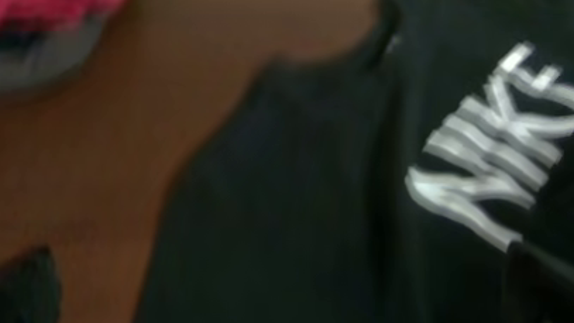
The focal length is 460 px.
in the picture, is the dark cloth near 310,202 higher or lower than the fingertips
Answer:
In the picture, the dark cloth near 310,202 appears higher than the fingertips.
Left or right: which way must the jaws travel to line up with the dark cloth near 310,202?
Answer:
With the gripper as reference, the dark cloth near 310,202 sits to the right.
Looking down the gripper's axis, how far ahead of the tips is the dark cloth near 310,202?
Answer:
The remaining forward travel before the fingers are even with the dark cloth near 310,202 is 17.7 cm.
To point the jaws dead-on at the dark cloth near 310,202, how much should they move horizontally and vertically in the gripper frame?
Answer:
The in-plane displacement from the gripper axis to the dark cloth near 310,202 amounts to 1.8 cm to the right and 12.1 cm down.
